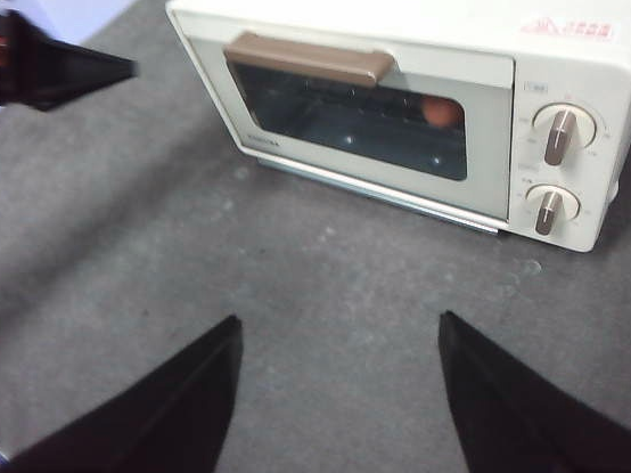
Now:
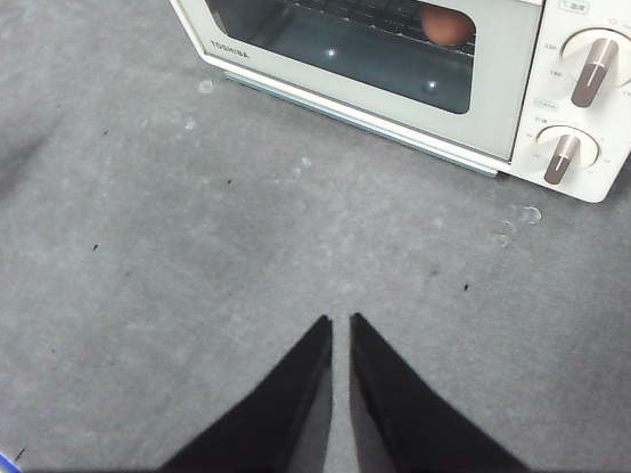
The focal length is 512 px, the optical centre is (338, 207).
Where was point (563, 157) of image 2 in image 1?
[548, 210]
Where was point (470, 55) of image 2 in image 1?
[463, 132]
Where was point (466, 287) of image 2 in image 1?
hidden
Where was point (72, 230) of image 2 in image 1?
[125, 299]
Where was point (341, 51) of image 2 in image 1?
[358, 137]
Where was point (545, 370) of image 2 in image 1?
hidden
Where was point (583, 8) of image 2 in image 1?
[544, 88]
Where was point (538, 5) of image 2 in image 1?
[509, 89]
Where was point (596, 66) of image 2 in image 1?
[558, 132]
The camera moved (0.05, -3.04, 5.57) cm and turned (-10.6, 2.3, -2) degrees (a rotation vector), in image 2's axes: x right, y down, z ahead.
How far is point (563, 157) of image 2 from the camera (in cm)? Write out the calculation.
Same point in image 1: (548, 210)
Lens distortion: small
Corrected for the turn = (548, 210) rotated by (10.6, -2.3, 2) degrees = (529, 122)
Parallax in y = 122 - 157 = -35 px
Pixels from centre = 122 - 207 = -85 px
Depth = (focal length * move down - pixels from centre * move ahead) / parallax = (512 * (-3.04) - (-85) * 5.57) / (-35) = (-1556.48 - (-473.45)) / (-35) = -1083.03 / (-35) = 30.9 cm
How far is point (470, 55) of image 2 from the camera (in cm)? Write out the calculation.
Same point in image 1: (463, 132)
Lens distortion: small
Corrected for the turn = (463, 132) rotated by (10.6, -2.3, 2) degrees = (451, 37)
Parallax in x = 451 - 470 = -19 px
Pixels from centre = 451 - 338 = 113 px
Depth = (focal length * move right - pixels from centre * move ahead) / parallax = (512 * 0.05 - 113 * 5.57) / (-19) = (25.6 - 629.41) / (-19) = -603.81 / (-19) = 31.8 cm
